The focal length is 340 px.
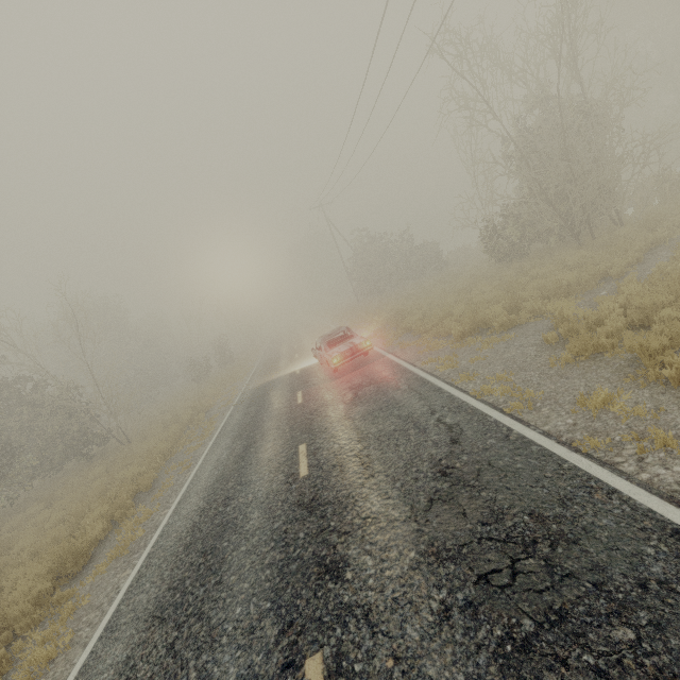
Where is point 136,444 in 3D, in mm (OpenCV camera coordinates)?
(-11211, 5767, 18734)

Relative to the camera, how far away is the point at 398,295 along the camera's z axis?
28.1m

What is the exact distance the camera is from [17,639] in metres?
6.39

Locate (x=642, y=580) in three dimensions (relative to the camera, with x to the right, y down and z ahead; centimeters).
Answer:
(244, 195, 275)

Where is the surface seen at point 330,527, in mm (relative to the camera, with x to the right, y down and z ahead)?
(-131, 2715, 4922)

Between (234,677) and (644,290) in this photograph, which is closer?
(234,677)

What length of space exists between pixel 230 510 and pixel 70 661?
2.88m

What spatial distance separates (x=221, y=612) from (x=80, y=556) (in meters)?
6.02

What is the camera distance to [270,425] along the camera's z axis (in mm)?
10773

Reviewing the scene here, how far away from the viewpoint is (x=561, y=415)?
541cm

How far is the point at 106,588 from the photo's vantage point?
6660 mm

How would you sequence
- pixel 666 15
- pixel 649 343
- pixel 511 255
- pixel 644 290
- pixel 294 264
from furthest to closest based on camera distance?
pixel 294 264
pixel 666 15
pixel 511 255
pixel 644 290
pixel 649 343

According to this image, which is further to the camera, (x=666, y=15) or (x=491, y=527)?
(x=666, y=15)

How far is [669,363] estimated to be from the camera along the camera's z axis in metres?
5.11

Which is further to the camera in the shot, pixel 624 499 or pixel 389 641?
pixel 624 499

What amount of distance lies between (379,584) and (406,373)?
6.66 m

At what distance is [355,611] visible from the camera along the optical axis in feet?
11.6

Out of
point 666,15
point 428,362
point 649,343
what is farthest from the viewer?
point 666,15

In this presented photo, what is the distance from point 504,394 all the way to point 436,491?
290 cm

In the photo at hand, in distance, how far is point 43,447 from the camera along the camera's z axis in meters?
18.0

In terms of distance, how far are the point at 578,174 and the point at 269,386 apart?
1740 cm

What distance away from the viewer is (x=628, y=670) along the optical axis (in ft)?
7.53

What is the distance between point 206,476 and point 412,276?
29889 mm
